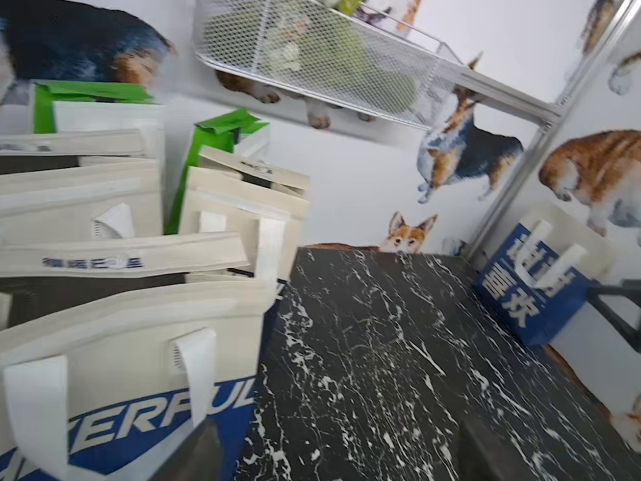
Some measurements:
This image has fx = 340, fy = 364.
Which way, and how far, should the hand shift sideways to be centered on the white handle near (33, 381) in inches?
Just about 6 inches to the left.
